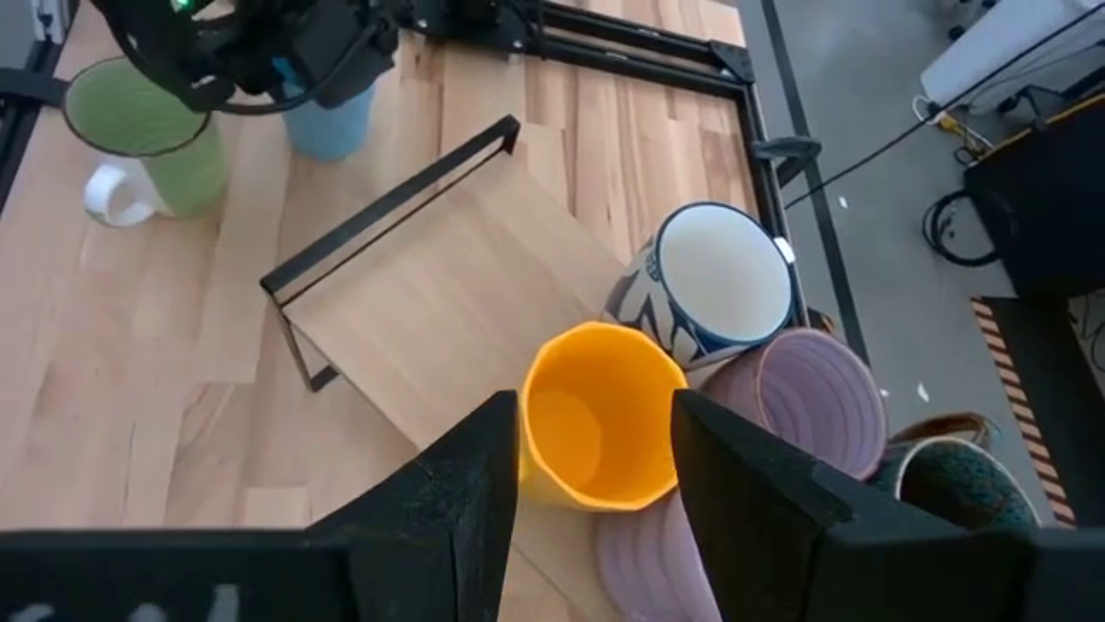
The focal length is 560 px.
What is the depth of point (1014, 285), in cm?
216.3
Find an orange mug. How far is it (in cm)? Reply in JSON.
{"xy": [605, 379], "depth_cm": 31.6}
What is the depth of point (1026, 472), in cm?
183.5
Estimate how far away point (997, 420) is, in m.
1.90
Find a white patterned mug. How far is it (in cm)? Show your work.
Location: (703, 291)
Opposite edges: (644, 245), (774, 332)
Apparent size = sqrt((774 - 644)**2 + (332 - 245)**2) = 156 px
Actual size ~ 8.3 cm
Depth = focal length * actual size / apparent size = 560 * 8.3 / 156 = 29.8 cm
